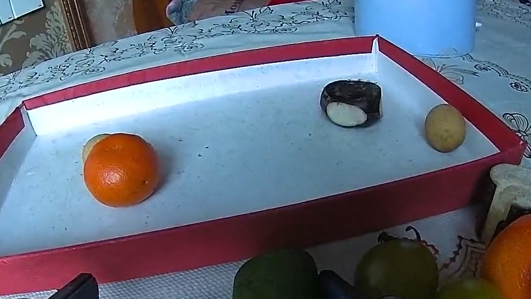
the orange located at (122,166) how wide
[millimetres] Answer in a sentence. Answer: A grasp on the orange located at (122,166) requires a jaw opening of about 42 mm.
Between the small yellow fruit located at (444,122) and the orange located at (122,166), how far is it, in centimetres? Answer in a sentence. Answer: From the orange located at (122,166) to the small yellow fruit located at (444,122) it is 19.2 cm.
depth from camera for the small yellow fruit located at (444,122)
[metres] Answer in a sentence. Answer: From the lens, the small yellow fruit located at (444,122) is about 0.212 m away.
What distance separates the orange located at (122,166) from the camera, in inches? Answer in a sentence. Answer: Seen from the camera, the orange located at (122,166) lies at a depth of 8.3 in.
